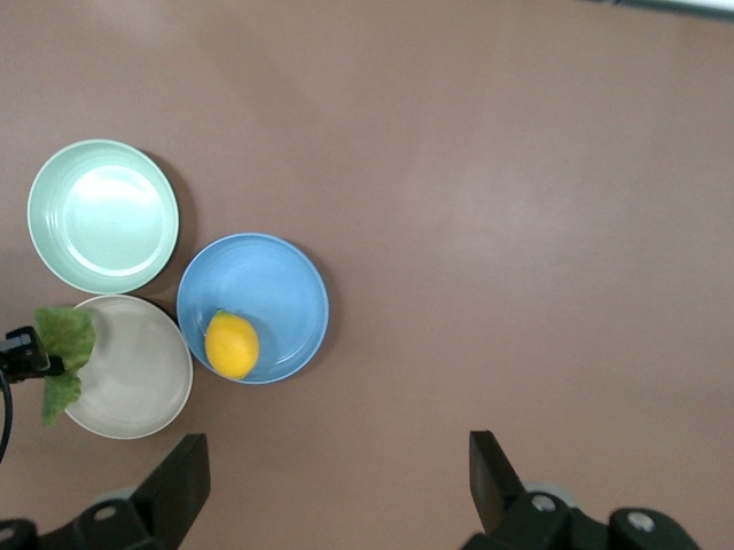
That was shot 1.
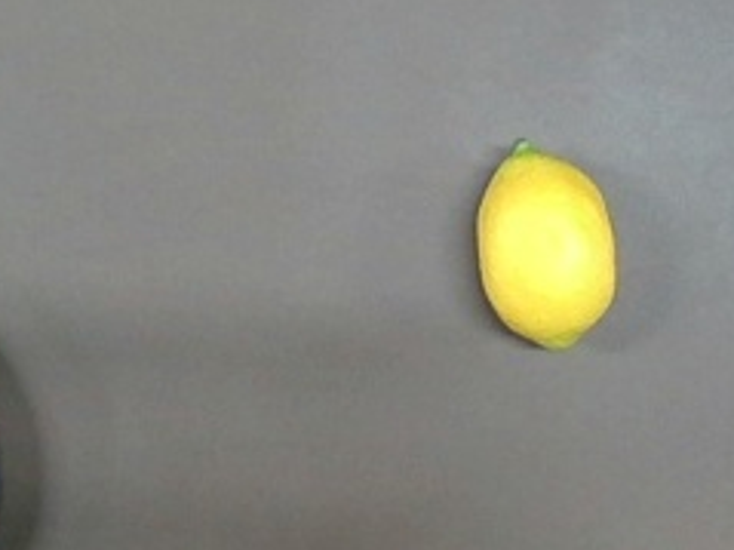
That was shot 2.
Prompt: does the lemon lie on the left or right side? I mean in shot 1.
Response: left

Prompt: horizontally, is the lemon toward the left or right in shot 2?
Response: right

